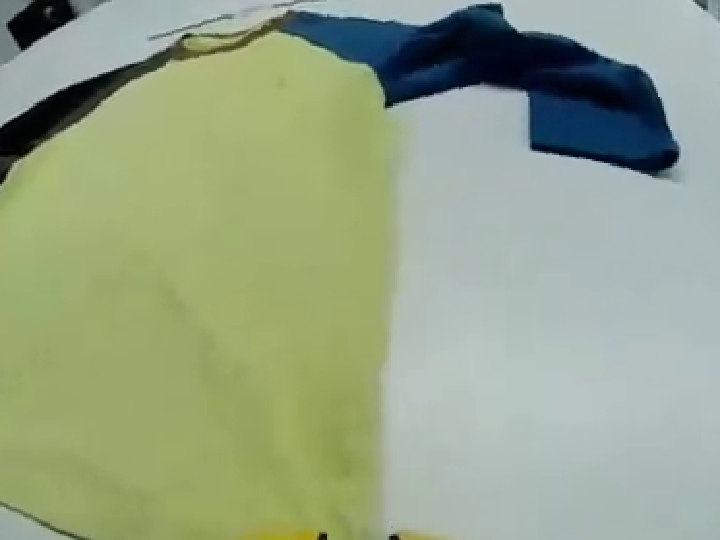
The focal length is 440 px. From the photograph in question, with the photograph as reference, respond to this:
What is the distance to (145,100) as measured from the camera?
1.036 feet

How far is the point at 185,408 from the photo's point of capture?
146mm

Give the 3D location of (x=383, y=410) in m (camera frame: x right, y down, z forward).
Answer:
(0.008, 0.046, 0.138)

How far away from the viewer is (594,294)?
151mm

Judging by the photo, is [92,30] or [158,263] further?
[92,30]

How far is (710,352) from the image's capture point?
12.7 centimetres

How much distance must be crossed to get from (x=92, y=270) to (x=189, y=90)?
6.87 inches

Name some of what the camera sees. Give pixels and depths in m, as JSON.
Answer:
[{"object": "table", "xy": [658, 358], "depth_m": 0.131}, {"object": "blue garment", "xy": [534, 69], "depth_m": 0.244}, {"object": "yellow garment", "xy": [183, 276], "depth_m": 0.185}]

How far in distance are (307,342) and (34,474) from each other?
140 mm

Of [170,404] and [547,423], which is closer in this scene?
[547,423]

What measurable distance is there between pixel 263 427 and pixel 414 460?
0.052m

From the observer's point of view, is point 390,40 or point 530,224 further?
point 390,40

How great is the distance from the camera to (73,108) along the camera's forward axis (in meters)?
0.357

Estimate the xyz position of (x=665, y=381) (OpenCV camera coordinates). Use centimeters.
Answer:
(11.0, 3.6, 12.5)

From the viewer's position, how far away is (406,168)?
20.9 centimetres

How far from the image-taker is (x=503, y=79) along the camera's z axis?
0.830ft

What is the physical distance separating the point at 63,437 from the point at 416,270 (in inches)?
6.57

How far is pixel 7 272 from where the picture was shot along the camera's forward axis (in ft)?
0.738
